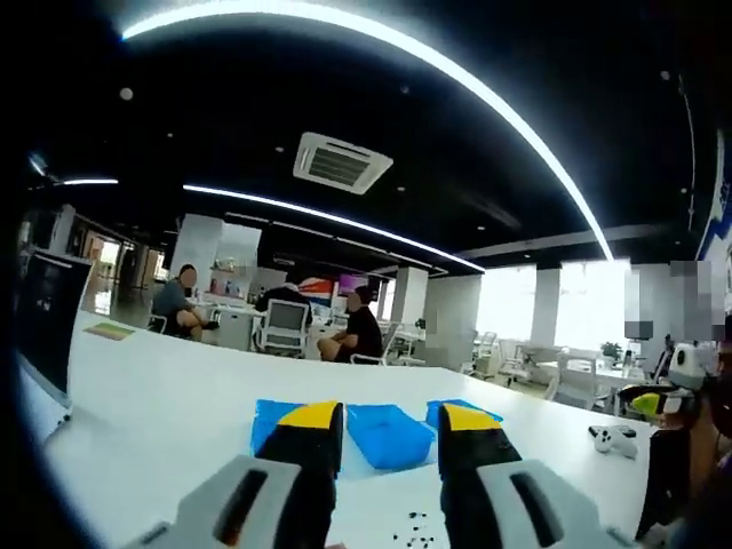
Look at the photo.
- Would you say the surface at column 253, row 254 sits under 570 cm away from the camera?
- Yes
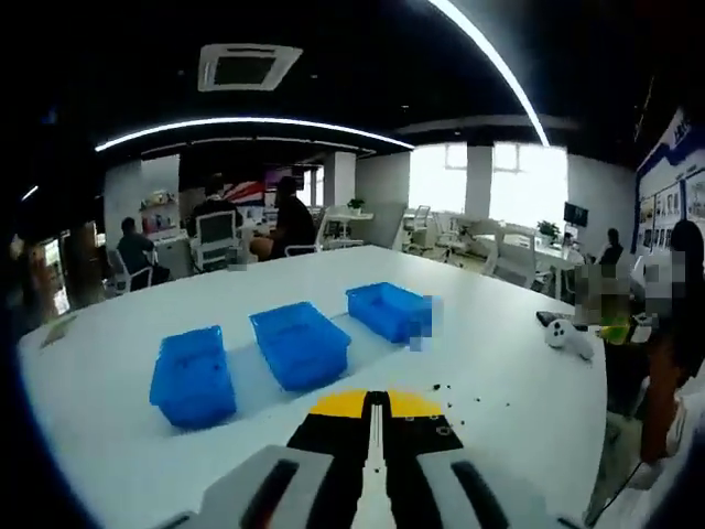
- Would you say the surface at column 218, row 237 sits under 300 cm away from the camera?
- Yes
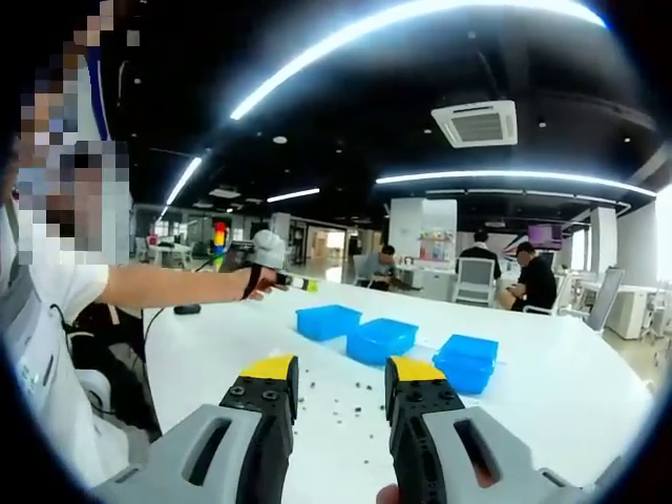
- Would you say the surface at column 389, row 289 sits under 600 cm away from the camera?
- Yes
